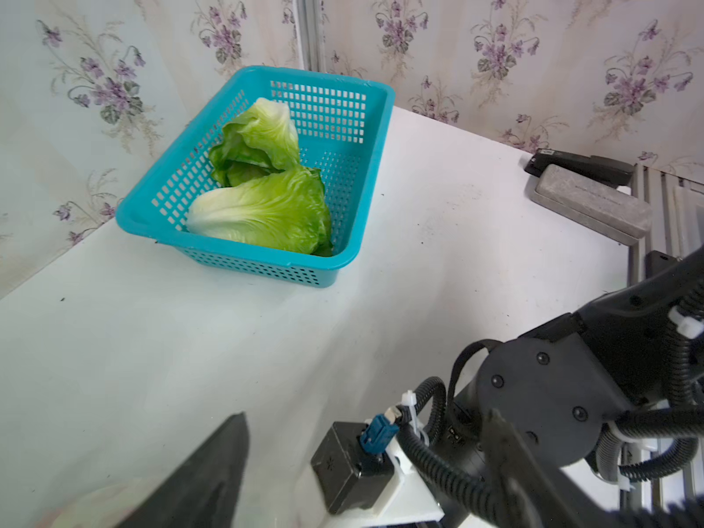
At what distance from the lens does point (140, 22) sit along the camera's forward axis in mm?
436

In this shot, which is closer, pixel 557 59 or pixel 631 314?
pixel 631 314

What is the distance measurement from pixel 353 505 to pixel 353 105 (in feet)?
1.672

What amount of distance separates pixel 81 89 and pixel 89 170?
0.101 metres

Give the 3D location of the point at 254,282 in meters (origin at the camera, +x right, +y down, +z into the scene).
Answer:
(-0.128, 0.022, 0.402)

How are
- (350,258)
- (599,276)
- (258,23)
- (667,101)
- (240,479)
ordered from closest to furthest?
1. (240,479)
2. (350,258)
3. (599,276)
4. (667,101)
5. (258,23)

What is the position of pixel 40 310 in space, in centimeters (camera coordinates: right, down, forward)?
(-37.9, 5.3, 38.4)

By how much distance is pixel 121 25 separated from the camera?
0.420 meters

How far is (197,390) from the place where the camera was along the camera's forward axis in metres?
0.330

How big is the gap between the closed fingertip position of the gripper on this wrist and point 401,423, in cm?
7.3

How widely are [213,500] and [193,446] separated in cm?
27.7

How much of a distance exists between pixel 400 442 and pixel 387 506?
28mm

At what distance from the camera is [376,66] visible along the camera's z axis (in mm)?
685

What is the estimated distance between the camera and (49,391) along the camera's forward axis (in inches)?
13.11

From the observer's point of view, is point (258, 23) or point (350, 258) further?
point (258, 23)

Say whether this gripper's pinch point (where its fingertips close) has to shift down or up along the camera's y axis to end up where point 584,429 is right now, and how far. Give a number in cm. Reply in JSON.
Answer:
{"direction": "down", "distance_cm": 2.6}

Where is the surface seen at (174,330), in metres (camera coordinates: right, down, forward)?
(-0.210, 0.074, 0.367)

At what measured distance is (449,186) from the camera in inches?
19.82

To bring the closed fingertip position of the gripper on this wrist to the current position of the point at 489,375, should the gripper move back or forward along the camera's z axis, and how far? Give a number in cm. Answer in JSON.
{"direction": "forward", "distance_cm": 6.1}

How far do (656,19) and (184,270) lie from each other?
772 mm

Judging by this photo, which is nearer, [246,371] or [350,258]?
[350,258]

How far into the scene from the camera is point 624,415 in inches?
5.36

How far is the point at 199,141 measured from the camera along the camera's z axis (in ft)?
1.363

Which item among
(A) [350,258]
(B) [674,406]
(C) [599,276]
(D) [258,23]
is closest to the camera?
(B) [674,406]

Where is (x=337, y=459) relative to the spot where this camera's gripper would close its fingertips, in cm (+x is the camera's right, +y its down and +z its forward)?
(-1.2, 4.5, 5.9)

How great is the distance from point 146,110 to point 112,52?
0.077 m

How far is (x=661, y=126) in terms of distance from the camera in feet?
1.606
